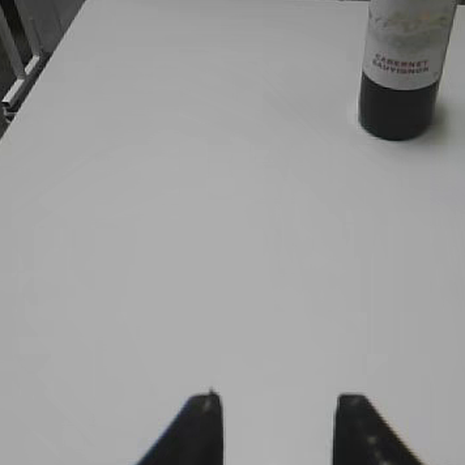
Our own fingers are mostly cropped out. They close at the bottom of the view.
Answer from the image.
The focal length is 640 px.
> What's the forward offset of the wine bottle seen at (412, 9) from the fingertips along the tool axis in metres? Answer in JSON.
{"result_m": 0.357}
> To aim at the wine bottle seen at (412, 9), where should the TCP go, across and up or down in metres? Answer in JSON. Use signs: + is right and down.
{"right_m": 0.092, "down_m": -0.086}
